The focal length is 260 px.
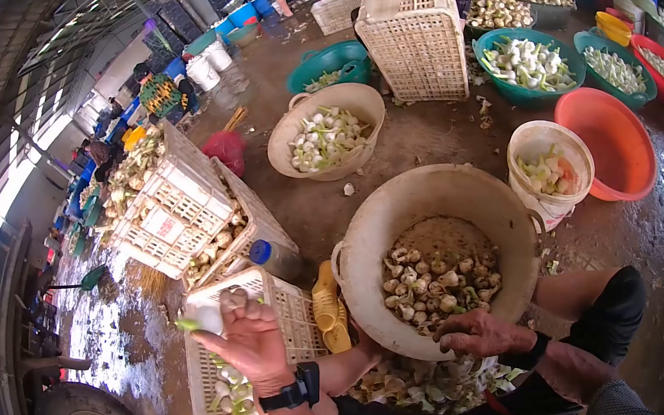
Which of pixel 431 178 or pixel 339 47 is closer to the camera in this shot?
pixel 431 178

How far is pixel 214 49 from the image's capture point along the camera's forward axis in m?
2.771

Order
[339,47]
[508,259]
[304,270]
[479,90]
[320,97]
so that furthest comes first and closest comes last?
[339,47] → [320,97] → [479,90] → [304,270] → [508,259]

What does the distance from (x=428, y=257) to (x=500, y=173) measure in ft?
1.337

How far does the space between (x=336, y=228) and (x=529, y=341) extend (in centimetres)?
77.7

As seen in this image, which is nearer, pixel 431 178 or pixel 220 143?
pixel 431 178

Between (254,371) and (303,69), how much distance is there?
1.652 metres

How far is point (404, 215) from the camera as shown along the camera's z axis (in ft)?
2.732

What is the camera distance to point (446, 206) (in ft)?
2.612

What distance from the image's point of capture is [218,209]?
732 millimetres

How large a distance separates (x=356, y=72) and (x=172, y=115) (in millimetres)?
1936

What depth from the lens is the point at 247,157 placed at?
1.465 m

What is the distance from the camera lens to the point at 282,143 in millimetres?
1183

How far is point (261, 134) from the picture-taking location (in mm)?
1621

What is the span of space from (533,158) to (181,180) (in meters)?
1.062

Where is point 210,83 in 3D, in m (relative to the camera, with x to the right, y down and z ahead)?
(-1.533, -1.547, 2.740)

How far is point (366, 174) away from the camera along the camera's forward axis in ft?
3.379

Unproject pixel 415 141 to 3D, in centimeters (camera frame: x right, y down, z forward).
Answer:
(34.3, -26.8, 100.8)

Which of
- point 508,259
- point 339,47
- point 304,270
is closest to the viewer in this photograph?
point 508,259

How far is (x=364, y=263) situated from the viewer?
74.9 cm

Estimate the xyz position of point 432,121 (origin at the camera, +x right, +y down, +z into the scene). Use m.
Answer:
(0.433, -0.371, 1.026)

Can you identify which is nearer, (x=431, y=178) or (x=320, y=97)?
(x=431, y=178)

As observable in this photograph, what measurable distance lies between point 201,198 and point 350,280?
0.472 meters
